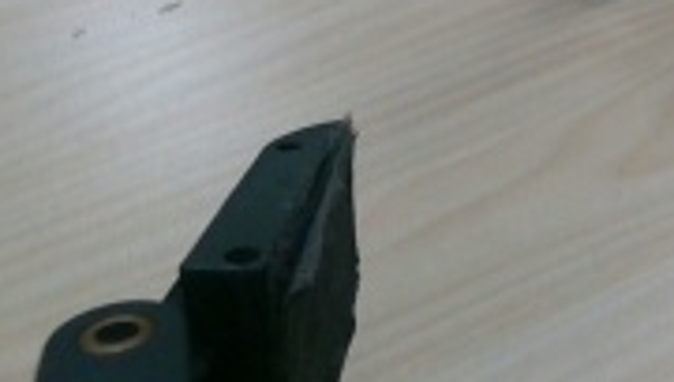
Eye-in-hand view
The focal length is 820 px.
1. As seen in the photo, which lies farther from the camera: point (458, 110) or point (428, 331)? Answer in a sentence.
That's point (458, 110).
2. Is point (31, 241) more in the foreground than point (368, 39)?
yes
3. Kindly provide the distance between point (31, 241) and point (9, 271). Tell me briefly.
Roughly 1.0 cm.
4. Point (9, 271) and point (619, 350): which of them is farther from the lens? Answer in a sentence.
I think point (9, 271).
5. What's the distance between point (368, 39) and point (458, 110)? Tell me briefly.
Close to 4.9 cm.
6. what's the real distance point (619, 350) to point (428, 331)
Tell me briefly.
~4.6 cm
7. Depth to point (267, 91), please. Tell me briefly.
Maybe 27.0 cm.
